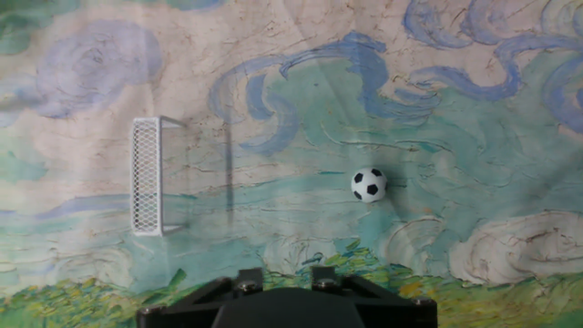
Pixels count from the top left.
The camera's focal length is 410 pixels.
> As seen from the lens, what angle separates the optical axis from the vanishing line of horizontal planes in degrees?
83
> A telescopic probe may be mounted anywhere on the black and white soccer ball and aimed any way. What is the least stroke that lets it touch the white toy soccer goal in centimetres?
16.4
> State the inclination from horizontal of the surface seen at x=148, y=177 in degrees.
7
